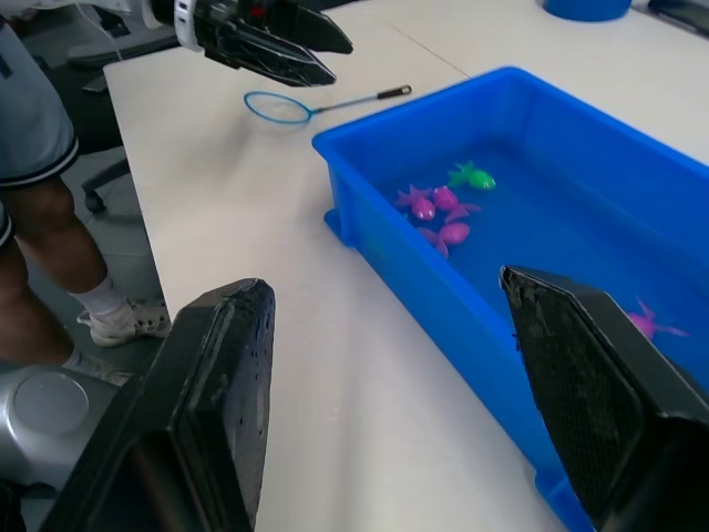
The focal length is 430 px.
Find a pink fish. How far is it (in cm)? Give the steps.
Location: (417, 200)
Opposite edges: (397, 198), (434, 206)
Size in pixels = sqrt((434 - 397)^2 + (206 - 198)^2) = 38 px
Real size: about 3.0 cm
Depth = focal length * real size / size in pixels = 430 * 3.0 / 38 = 33.9 cm
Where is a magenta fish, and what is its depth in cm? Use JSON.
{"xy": [447, 202], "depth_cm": 34.1}
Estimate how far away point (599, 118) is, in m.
0.322
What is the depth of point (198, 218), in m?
0.392
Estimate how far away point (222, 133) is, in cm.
48.0
